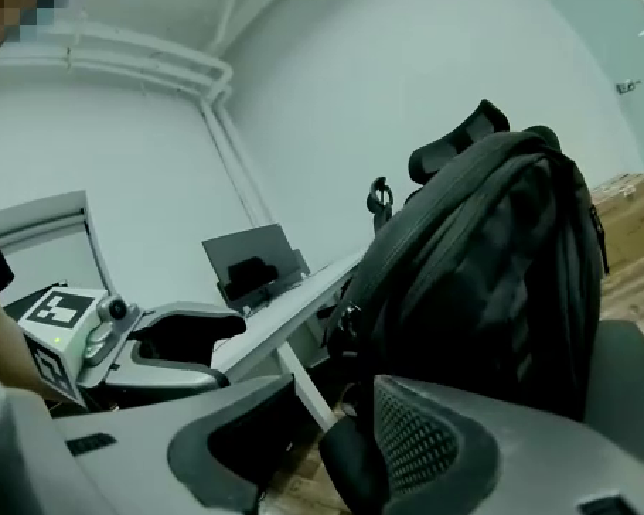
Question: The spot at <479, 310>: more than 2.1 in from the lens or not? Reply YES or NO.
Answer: YES.

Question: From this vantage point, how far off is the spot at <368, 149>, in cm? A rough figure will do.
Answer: 153

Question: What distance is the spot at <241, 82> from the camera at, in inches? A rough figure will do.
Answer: 72

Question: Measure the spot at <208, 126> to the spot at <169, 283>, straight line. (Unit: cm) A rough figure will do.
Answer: 156

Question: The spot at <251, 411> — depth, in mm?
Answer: 67

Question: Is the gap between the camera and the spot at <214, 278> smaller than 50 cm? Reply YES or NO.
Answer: NO.

